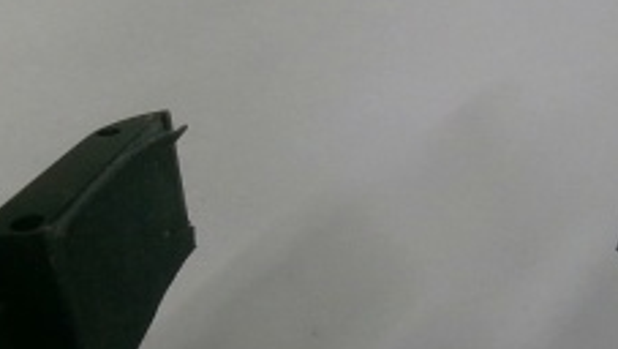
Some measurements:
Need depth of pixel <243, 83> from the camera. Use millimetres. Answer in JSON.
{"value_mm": 152}
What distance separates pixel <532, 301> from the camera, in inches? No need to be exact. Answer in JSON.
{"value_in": 5}
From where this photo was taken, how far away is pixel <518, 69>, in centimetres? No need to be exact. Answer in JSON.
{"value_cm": 16}
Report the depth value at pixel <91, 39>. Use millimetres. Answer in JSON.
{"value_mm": 156}
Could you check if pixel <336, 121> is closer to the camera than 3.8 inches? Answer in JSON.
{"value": false}
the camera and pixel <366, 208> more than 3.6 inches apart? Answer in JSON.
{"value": true}
